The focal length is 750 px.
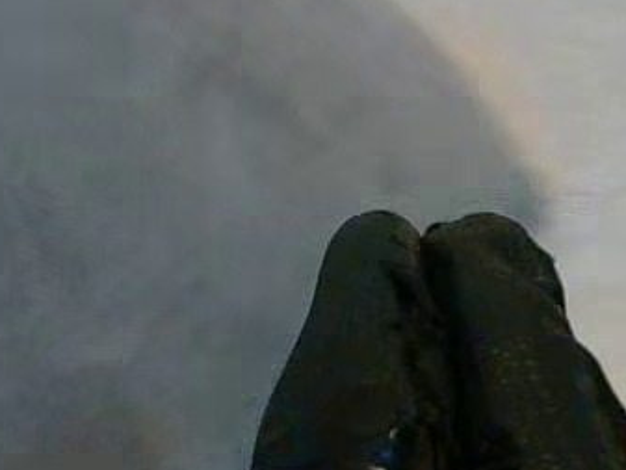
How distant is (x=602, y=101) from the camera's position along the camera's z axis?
0.420 m

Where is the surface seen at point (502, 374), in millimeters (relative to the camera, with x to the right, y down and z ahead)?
(16, 12, 64)

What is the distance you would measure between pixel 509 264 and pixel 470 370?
1.7 centimetres

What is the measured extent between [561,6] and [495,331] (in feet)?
1.687

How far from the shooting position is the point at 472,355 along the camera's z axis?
6.7 centimetres

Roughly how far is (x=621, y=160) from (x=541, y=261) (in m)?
0.321

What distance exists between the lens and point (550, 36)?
491 mm

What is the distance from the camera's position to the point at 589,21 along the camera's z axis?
1.641 feet

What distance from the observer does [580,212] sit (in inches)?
13.71

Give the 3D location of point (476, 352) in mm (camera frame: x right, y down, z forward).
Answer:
(15, 10, 67)

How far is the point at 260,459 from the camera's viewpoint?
0.065 metres

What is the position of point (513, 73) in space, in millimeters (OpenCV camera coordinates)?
(125, -100, 458)

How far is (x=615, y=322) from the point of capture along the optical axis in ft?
0.972

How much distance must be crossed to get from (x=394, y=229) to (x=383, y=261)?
0.033 ft

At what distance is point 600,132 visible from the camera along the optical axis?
39.5 cm

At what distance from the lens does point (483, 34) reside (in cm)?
50.5
